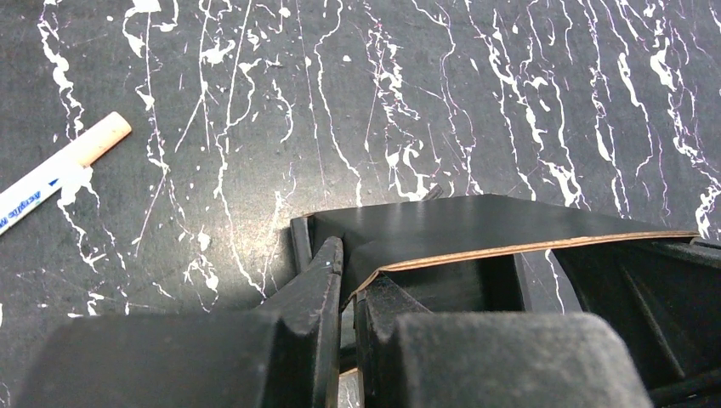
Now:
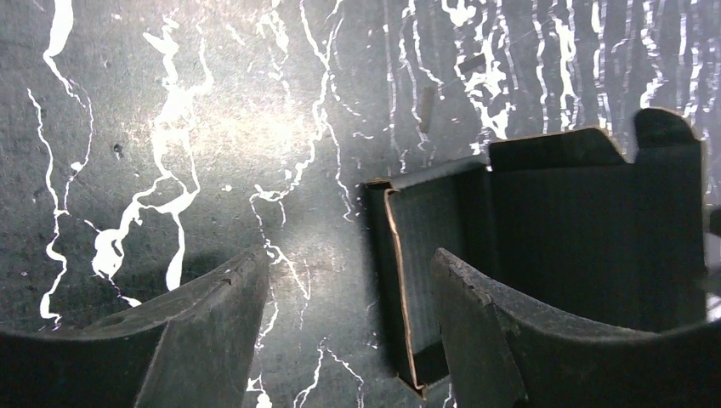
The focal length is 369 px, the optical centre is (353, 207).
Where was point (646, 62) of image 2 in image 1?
[690, 172]
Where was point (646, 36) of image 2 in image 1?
[681, 145]
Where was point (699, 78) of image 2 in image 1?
out of view
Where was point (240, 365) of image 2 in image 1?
on the gripper
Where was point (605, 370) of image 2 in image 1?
on the gripper
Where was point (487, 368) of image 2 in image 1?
on the gripper
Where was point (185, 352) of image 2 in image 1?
on the gripper
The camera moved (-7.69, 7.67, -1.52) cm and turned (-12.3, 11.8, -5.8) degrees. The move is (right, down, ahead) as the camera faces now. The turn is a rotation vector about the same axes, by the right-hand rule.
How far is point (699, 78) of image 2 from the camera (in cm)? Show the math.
In image 1: out of view, so can't triangulate
Depth: about 47.2 cm
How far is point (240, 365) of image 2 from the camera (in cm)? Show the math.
In image 1: it moves with the camera, so can't triangulate
Depth: about 11.1 cm
